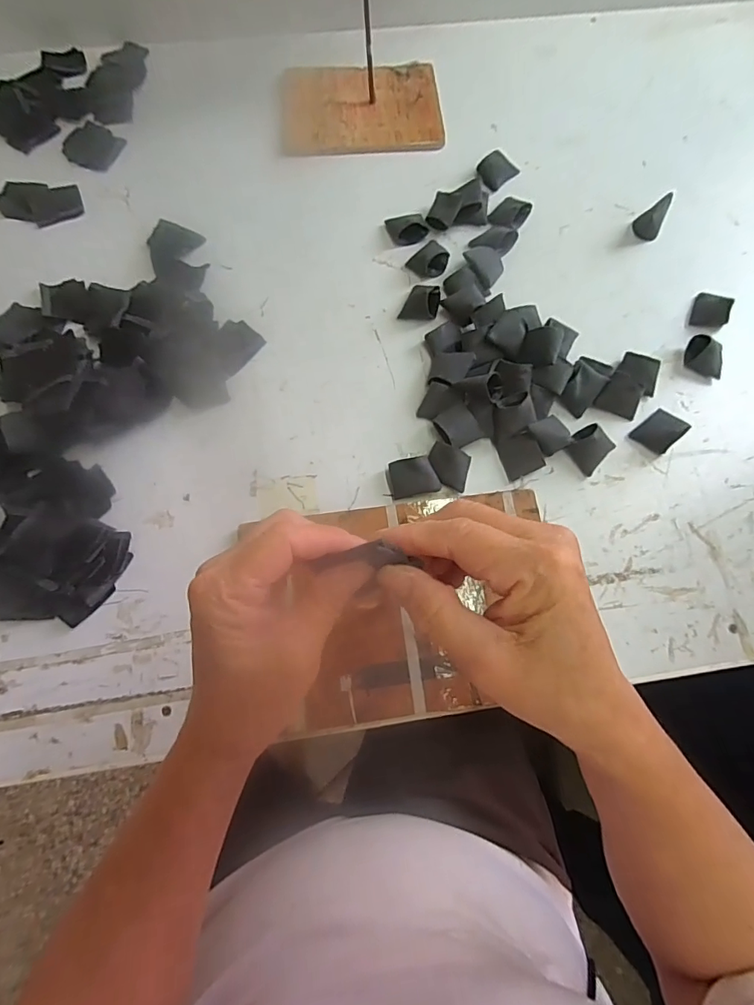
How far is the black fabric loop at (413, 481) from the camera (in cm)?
45.2
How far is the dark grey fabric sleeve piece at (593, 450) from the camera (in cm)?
46.2
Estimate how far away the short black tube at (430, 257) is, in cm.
52.5
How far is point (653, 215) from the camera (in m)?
0.533
